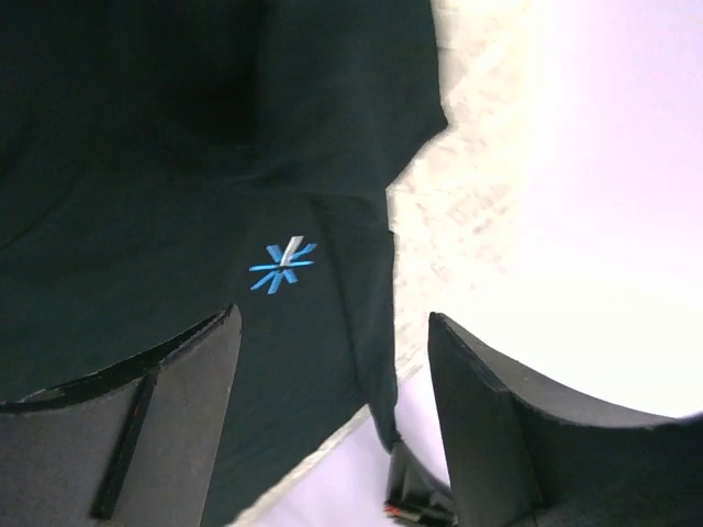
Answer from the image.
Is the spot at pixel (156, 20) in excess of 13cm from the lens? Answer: yes
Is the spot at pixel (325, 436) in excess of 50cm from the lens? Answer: yes
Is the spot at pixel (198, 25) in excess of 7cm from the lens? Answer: yes
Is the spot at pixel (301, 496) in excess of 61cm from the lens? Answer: yes
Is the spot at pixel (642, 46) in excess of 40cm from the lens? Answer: no
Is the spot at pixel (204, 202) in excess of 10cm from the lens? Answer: yes
